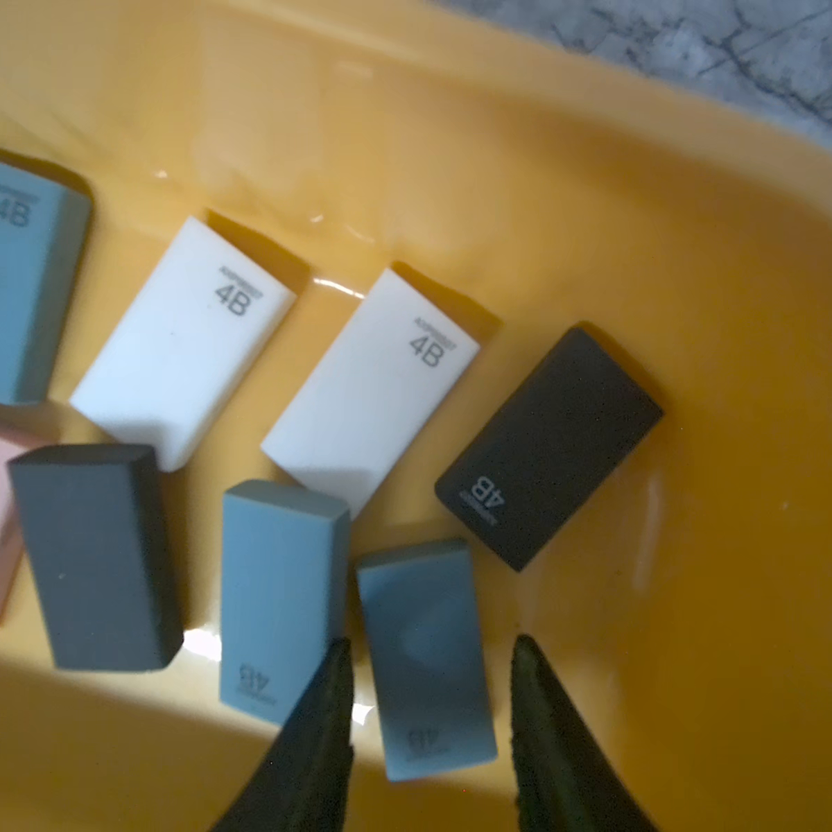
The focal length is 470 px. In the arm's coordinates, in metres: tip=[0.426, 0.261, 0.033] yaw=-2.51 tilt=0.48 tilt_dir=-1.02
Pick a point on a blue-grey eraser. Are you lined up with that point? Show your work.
Blue-grey eraser: pixel (427, 647)
Spot straight below the gripper: (437, 665)
Error right in the picture ≈ -0.002 m
Error up in the picture ≈ 0.003 m
Picture right, in the arm's axes = (cos(yaw), sin(yaw)) = (cos(-2.51), sin(-2.51)) = (-0.807, -0.590)
Picture up, in the arm's axes = (-sin(yaw), cos(yaw)) = (0.590, -0.807)
Move = error right × picture right + error up × picture up = -0.002 × (-0.807, -0.590) + 0.003 × (0.590, -0.807) = (0.003, -0.001) m
Goal = tip + move = (0.426, 0.261) + (0.003, -0.001) = (0.429, 0.260) m
Distance to move = √(0.003² + (-0.001)²) = 0.003 m
Lined up (within 0.02 m)? 0.003 < 0.02, so yes
